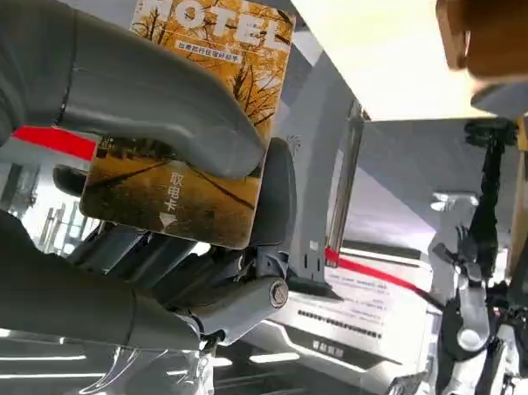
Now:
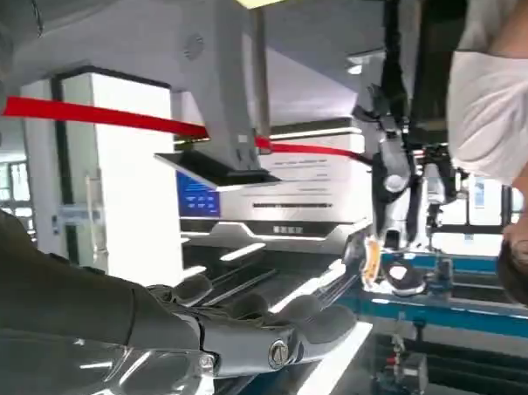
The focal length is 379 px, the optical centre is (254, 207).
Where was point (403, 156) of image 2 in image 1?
[484, 311]
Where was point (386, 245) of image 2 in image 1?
out of view
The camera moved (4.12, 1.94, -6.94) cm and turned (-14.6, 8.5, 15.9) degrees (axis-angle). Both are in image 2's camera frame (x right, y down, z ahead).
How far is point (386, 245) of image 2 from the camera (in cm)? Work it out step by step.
Match in image 1: out of view, so can't triangulate
Estimated depth ~ 185.2 cm
